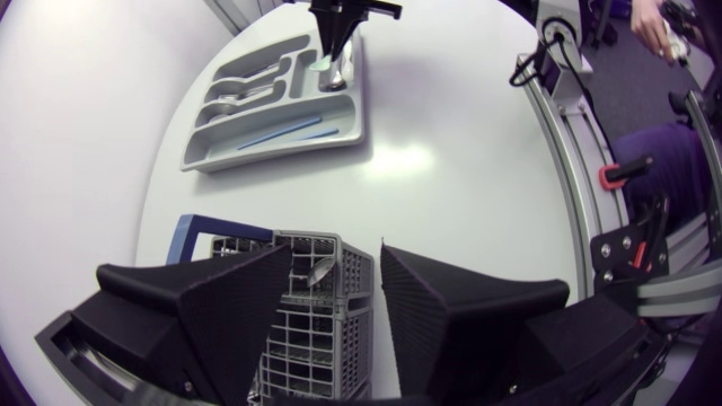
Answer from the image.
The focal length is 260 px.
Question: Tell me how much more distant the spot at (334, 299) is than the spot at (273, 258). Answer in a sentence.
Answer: The front-to-back separation from the spot at (273, 258) back to the spot at (334, 299) is 9 cm.

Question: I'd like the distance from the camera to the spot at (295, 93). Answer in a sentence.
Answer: The range from the camera to the spot at (295, 93) is 41 cm.

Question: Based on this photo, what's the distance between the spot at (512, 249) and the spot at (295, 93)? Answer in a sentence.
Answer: The segment joining the spot at (512, 249) and the spot at (295, 93) has a length of 40 cm.

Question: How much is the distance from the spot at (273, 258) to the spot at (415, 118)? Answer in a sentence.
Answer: The straight-line distance between the spot at (273, 258) and the spot at (415, 118) is 31 cm.

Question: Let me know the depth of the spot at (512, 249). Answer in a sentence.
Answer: The estimated depth of the spot at (512, 249) from the camera is 25 cm.

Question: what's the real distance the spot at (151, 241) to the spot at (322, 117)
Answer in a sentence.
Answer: Measured point to point, the spot at (151, 241) and the spot at (322, 117) are 50 cm apart.

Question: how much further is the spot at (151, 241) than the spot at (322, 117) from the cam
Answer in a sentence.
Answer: The spot at (151, 241) sits deeper in the scene than the spot at (322, 117), by 6 cm.

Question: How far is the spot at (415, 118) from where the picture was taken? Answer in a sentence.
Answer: From the viewpoint of this photo, the spot at (415, 118) is 35 cm away.

